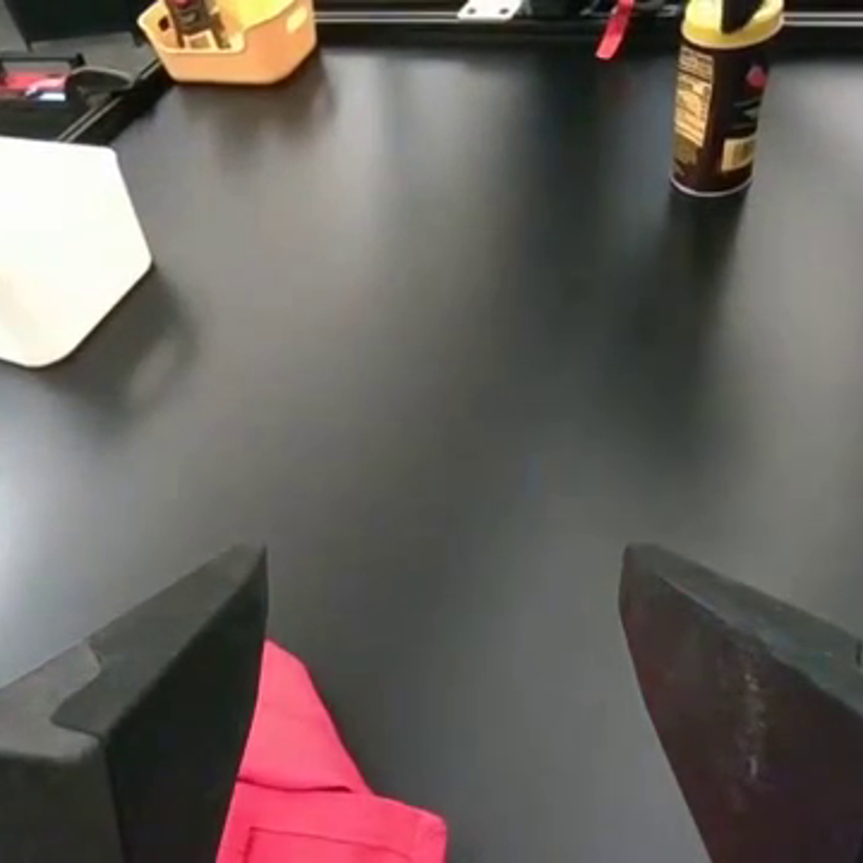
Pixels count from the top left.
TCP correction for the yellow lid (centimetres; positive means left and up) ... [-19, 12]
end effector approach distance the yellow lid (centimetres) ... 35
